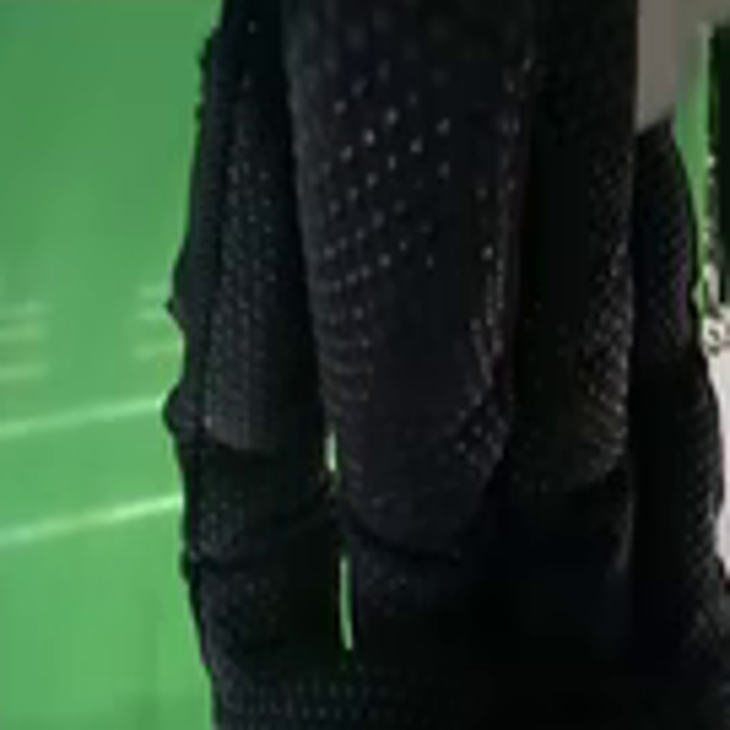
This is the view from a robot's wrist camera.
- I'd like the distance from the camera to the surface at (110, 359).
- 3.9 feet
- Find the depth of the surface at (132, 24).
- 3.8 feet
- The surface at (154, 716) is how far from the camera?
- 4.3 feet
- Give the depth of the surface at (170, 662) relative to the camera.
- 4.2 feet
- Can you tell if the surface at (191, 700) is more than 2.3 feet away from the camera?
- yes
